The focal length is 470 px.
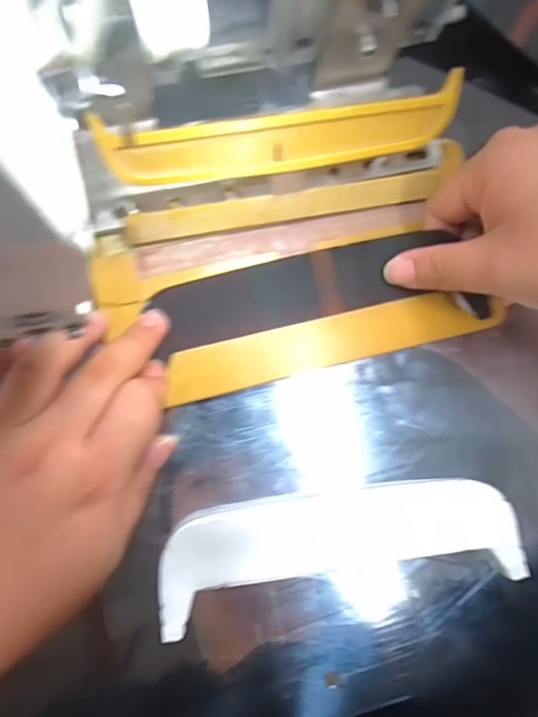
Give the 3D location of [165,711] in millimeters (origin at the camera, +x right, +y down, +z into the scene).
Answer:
(-74, 251, 337)

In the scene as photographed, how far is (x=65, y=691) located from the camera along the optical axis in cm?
34.9

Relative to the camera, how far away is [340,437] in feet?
0.879

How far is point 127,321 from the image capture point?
25.3 centimetres

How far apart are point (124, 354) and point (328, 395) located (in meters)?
0.113

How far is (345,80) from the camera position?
0.270 metres

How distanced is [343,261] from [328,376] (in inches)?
2.59

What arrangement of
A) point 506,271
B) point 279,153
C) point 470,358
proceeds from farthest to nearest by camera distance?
point 470,358, point 279,153, point 506,271

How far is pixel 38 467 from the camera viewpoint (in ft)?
0.627

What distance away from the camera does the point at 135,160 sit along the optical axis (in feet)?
0.757

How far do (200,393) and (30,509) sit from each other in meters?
0.099

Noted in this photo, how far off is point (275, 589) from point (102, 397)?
140 millimetres

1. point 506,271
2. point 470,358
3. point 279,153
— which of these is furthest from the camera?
point 470,358

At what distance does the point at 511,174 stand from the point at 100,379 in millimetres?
202

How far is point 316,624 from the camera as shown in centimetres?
25.7

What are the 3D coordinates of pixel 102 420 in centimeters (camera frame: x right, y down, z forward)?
(-7.3, 2.7, 20.7)

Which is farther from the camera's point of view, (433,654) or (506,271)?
(433,654)

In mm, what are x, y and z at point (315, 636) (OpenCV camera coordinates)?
(25, 150, 256)

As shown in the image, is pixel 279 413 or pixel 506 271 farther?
pixel 279 413

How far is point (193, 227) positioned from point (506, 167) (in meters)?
0.152

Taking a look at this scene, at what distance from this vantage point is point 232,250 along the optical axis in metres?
0.267

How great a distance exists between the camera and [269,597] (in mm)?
257
